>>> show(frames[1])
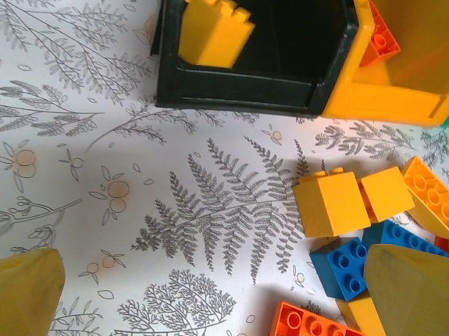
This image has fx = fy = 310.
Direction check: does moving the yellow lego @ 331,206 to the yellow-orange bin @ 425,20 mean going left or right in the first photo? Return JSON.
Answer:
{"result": "right"}
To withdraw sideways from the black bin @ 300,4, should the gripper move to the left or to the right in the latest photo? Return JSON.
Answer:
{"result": "left"}
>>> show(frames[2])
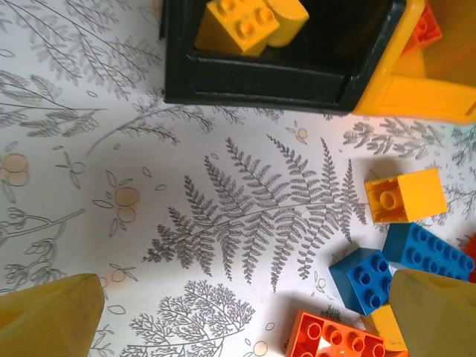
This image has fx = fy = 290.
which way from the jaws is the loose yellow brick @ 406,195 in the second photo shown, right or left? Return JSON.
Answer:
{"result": "right"}
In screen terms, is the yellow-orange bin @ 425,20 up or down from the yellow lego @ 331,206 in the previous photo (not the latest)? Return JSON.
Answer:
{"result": "up"}
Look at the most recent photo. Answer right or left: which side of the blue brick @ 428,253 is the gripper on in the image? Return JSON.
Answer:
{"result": "left"}
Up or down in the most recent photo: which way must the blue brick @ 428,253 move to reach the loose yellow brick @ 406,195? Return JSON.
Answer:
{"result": "up"}
